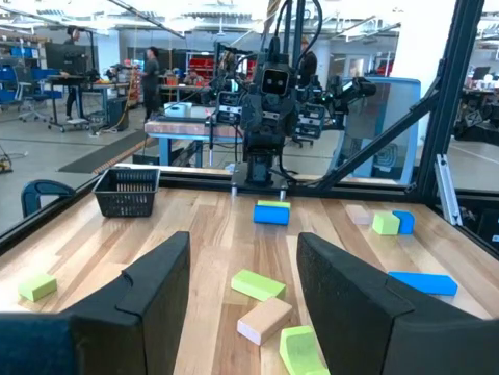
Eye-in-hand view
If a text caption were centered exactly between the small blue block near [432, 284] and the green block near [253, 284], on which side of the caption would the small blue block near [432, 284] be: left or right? right
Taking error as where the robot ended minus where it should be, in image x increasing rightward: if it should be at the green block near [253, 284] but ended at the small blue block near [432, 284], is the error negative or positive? positive
